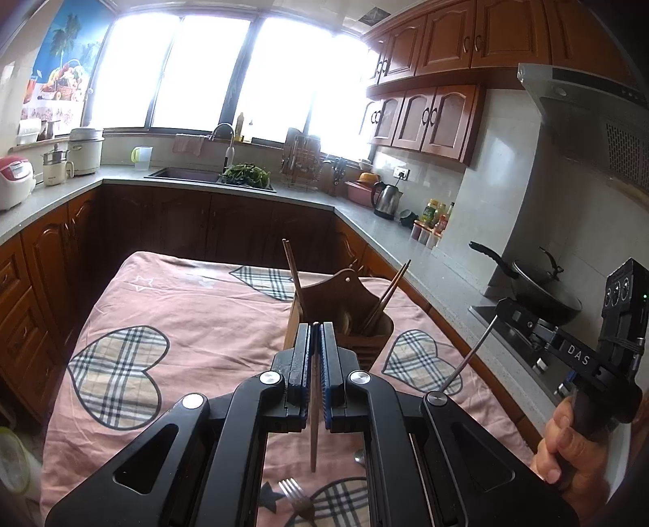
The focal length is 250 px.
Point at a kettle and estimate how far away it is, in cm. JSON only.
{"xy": [386, 204], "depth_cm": 155.8}
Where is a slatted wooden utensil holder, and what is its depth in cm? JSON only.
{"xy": [341, 299], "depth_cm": 38.3}
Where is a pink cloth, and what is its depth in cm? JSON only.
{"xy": [224, 330], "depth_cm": 43.4}
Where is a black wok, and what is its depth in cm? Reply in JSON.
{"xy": [526, 280], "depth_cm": 53.9}
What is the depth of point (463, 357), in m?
0.54
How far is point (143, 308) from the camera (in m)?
0.41
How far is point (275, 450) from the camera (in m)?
0.26
